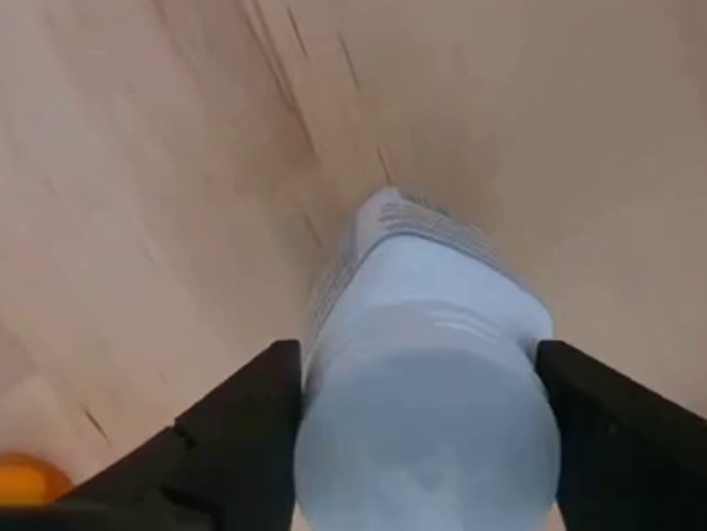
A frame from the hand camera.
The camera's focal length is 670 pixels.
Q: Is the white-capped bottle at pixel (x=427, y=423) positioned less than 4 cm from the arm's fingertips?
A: Yes.
